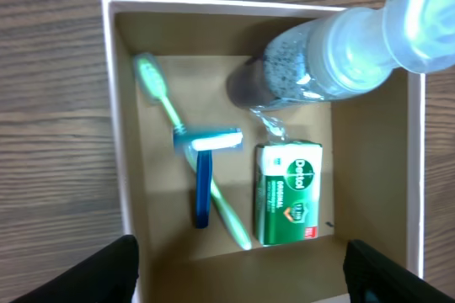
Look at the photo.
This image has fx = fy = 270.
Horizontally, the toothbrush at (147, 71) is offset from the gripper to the left.
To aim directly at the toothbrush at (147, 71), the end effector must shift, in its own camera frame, up.
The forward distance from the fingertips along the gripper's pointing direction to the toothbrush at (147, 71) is 6 inches.
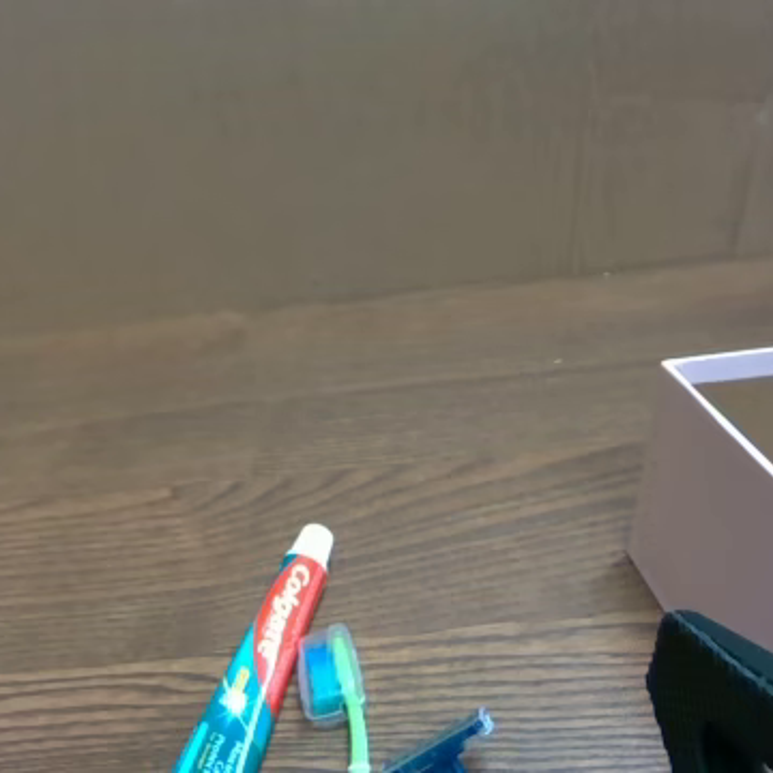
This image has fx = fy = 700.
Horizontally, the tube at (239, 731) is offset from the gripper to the left.
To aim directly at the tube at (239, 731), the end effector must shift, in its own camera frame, down.
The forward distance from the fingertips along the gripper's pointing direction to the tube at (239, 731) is 4 inches.
